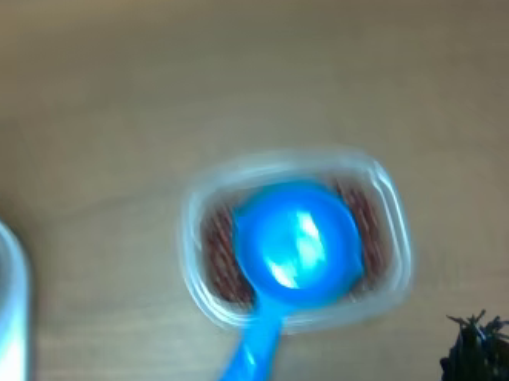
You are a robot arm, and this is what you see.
Depth-wise, along the approach, the blue scoop located at column 297, row 237 lies in front of the fingers by 0.237 metres.
With respect to the fingers, the blue scoop located at column 297, row 237 is located on the right.
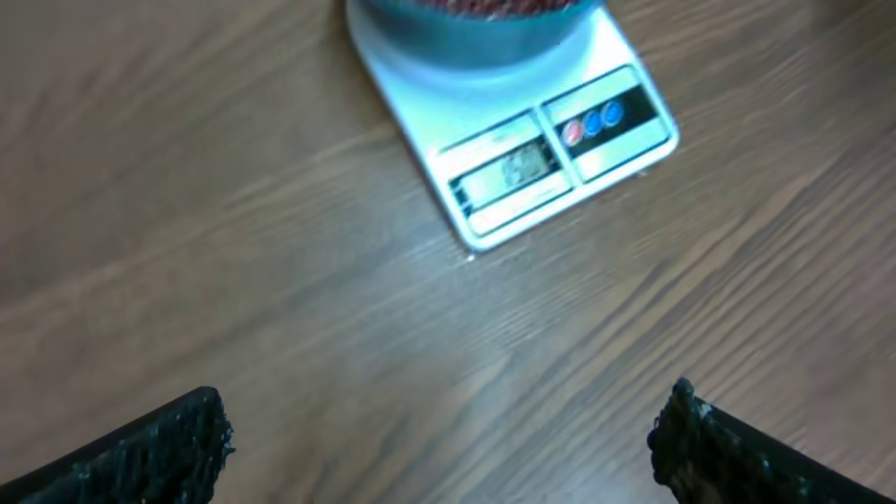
Depth-wise, along the approach, the scale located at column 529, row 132 lies in front of the fingers by 0.205 metres.
With respect to the fingers, the scale is located on the right.
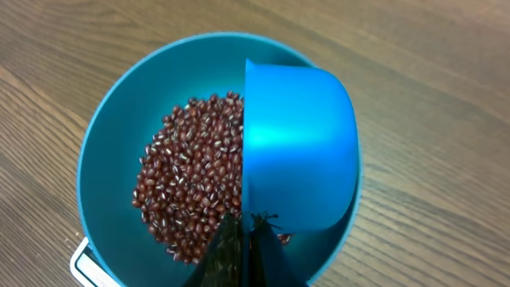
Depth-wise, along the approach, the bowl located at column 195, row 68 lies in front of the fingers by 0.134 metres.
With respect to the fingers, the bowl located at column 195, row 68 is located on the left.
